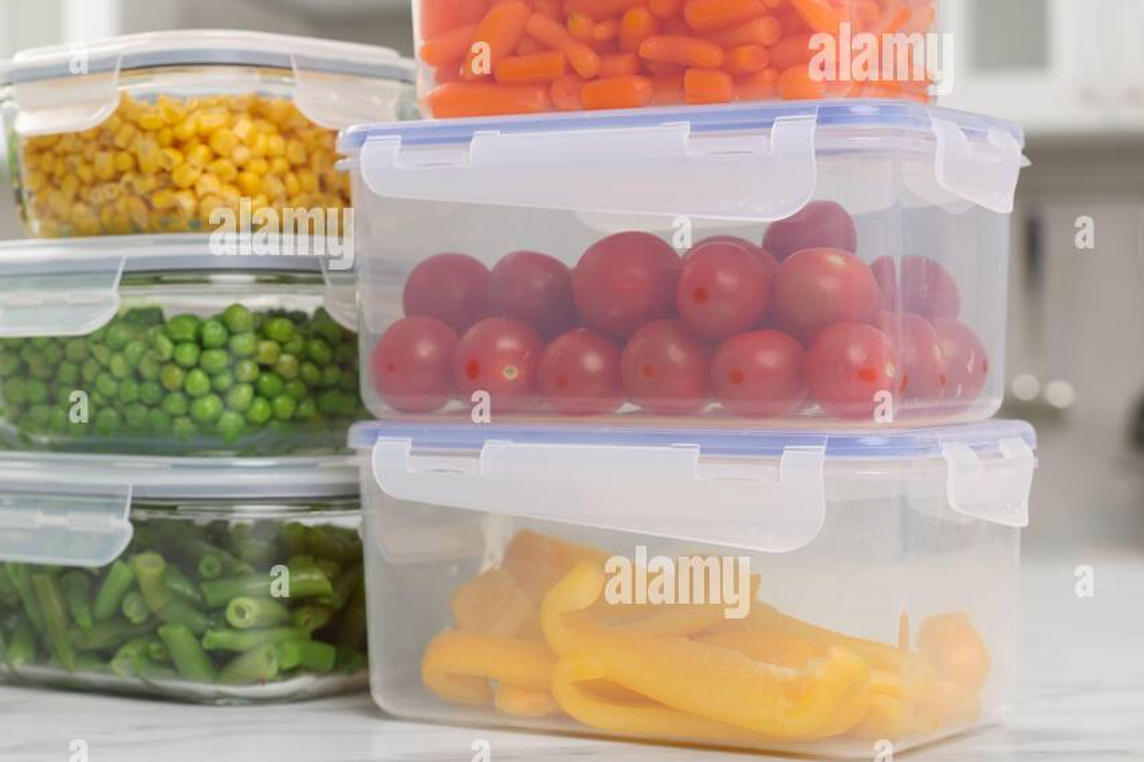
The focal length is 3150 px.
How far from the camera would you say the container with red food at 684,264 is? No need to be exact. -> About 93 cm
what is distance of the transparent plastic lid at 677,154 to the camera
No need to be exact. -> About 93 cm
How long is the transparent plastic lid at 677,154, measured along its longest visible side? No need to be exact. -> About 20 cm
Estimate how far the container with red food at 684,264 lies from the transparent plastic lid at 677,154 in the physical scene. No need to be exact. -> About 3 cm
